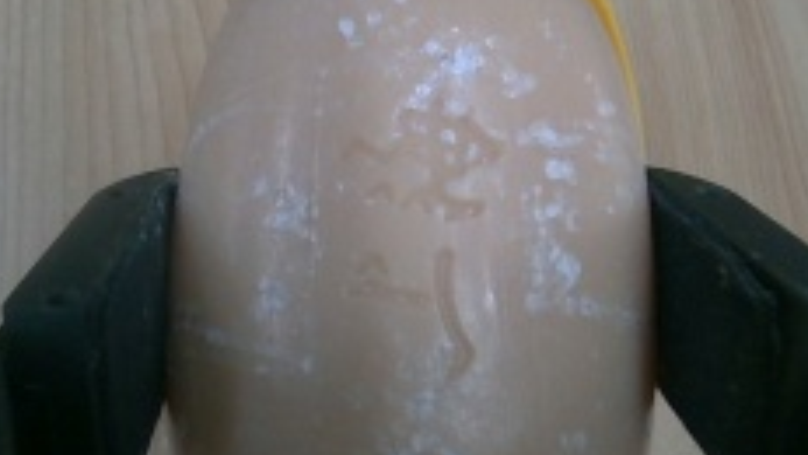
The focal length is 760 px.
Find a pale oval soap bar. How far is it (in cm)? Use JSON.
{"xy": [410, 372], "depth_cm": 6.7}
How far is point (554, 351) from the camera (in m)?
0.069
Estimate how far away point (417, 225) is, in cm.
6.9
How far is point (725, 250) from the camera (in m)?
0.075
